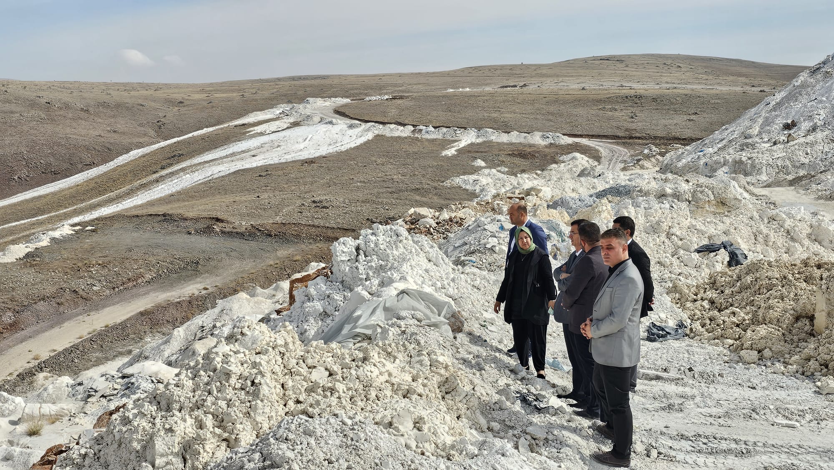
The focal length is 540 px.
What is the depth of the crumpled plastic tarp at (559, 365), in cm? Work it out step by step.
Opposite edges: (545, 360), (570, 369)
True size ≈ 32.0 cm
Apparent size = sqrt((570 - 545)^2 + (369 - 360)^2) = 27 px
Distance from the camera = focal length * true size / apparent size = 540 * 32.0 / 27 = 640.0 cm
